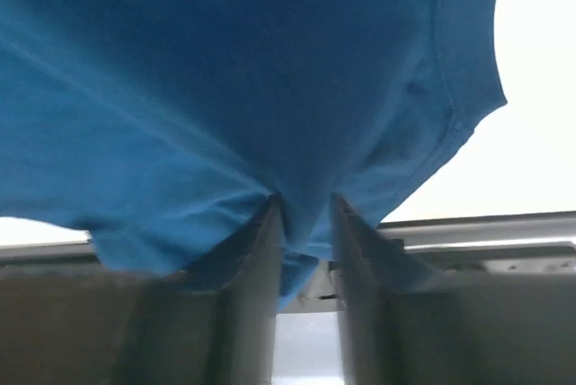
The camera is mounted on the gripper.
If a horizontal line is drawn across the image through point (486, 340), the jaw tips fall above it.
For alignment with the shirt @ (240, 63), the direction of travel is left.
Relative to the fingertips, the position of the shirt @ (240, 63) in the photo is higher.
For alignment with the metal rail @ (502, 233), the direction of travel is right.
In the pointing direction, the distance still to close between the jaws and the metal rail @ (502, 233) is 0.055 m.
